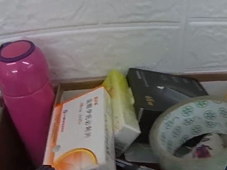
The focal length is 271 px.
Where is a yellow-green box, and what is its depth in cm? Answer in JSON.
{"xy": [121, 106], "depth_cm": 27.8}
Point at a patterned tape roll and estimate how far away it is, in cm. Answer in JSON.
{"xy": [202, 142], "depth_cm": 26.4}
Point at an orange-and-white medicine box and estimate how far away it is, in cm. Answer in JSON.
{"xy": [81, 135], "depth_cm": 24.2}
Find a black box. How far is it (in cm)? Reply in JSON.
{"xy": [162, 92], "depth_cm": 30.3}
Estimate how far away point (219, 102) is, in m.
0.250
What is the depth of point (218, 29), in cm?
33.3
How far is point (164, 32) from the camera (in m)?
0.326
